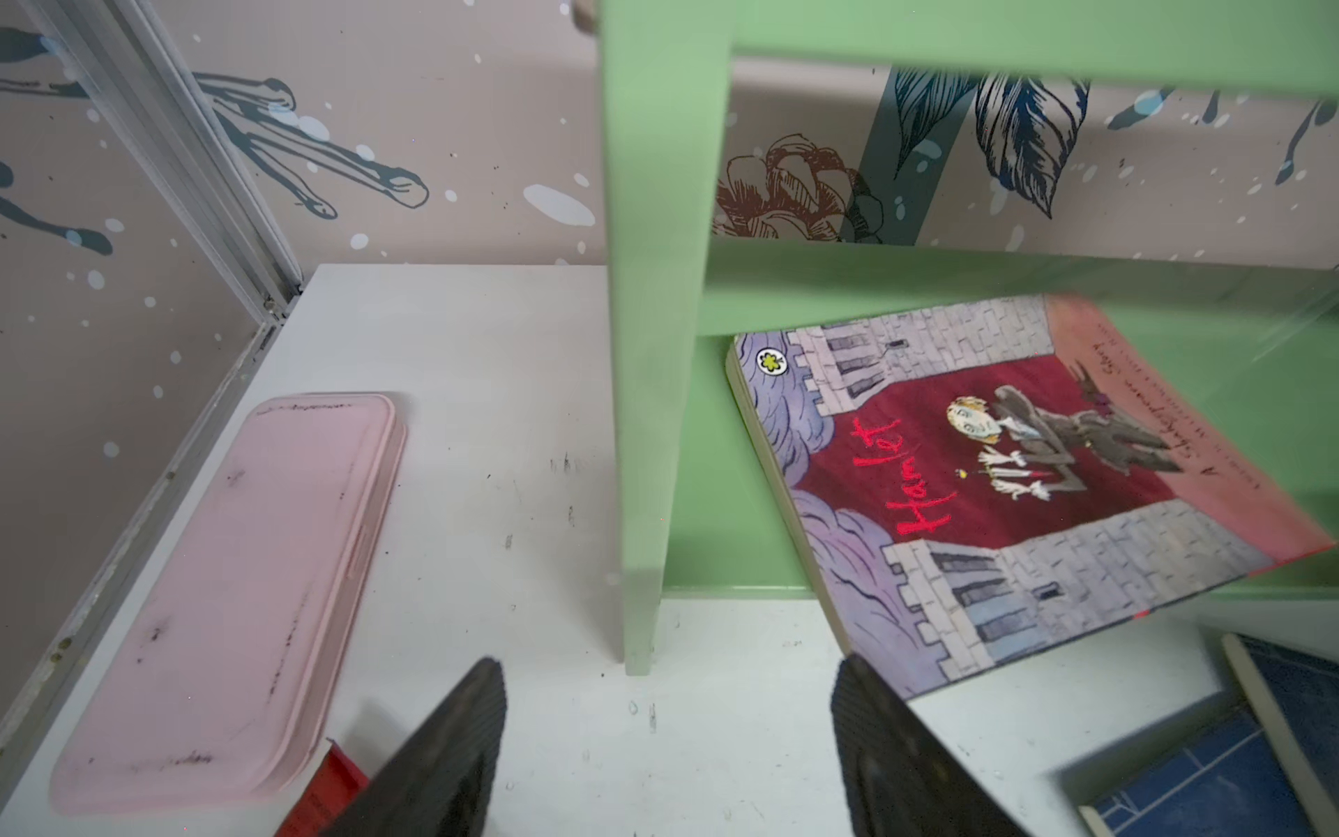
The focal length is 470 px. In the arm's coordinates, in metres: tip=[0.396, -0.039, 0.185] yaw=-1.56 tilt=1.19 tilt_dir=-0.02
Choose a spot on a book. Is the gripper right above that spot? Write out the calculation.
Book: at (1011, 495)
Going straight down, the gripper lands at: (640, 777)
Offset right in the image ≈ 0.133 m
Offset up in the image ≈ 0.068 m
Image right, in the arm's axes = (cos(yaw), sin(yaw)) = (cos(-1.56), sin(-1.56)) = (0.011, -1.000)
Image up, in the arm's axes = (-sin(yaw), cos(yaw)) = (1.000, 0.011)
Move = offset right · image right + offset up · image up = 0.133 · (0.011, -1.000) + 0.068 · (1.000, 0.011) = (0.069, -0.132) m
Target = tip + move = (0.396, -0.039) + (0.069, -0.132) = (0.465, -0.171) m
Distance to move = √(0.069² + (-0.132)²) = 0.149 m
Lined up (within 0.02 m)? 0.149 ≥ 0.02, so no
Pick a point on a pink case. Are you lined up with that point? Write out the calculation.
Pink case: at (202, 719)
Going straight down, the gripper lands at: (640, 777)
Offset right in the image ≈ -0.189 m
Offset up in the image ≈ 0.016 m
Image right, in the arm's axes = (cos(yaw), sin(yaw)) = (cos(-1.56), sin(-1.56)) = (0.011, -1.000)
Image up, in the arm's axes = (-sin(yaw), cos(yaw)) = (1.000, 0.011)
Move = offset right · image right + offset up · image up = -0.189 · (0.011, -1.000) + 0.016 · (1.000, 0.011) = (0.014, 0.189) m
Target = tip + move = (0.396, -0.039) + (0.014, 0.189) = (0.410, 0.150) m
Distance to move = √(0.014² + 0.189²) = 0.190 m
Lined up (within 0.02 m)? 0.190 ≥ 0.02, so no
